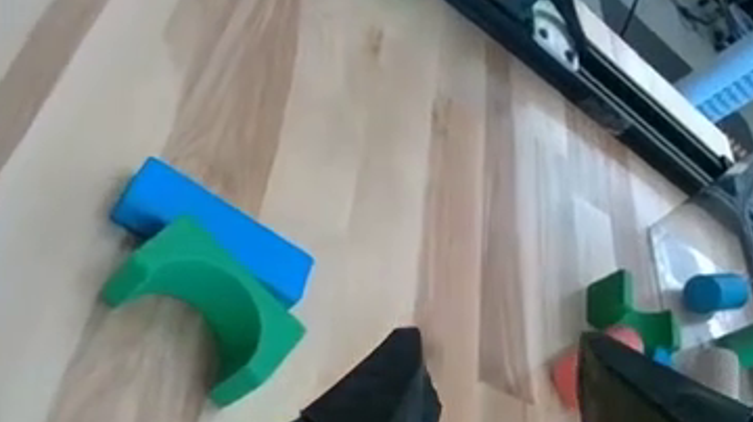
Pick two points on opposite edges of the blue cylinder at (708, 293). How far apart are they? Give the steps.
Actual size ≈ 5.3 cm
Edge pixels: (682, 293), (747, 293)
Size in pixels = 747 − 682 = 65 px
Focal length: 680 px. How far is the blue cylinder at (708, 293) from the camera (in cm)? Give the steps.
Distance from the camera = focal length × actual size ÷ size in pixels = 680 × 5.3 ÷ 65 = 55.4 cm
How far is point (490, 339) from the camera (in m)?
0.360
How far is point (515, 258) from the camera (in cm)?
40.9
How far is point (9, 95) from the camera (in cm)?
24.0
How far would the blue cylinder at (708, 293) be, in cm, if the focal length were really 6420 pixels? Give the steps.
Distance from the camera = focal length × actual size ÷ size in pixels = 6420 × 5.3 ÷ 65 = 523.5 cm
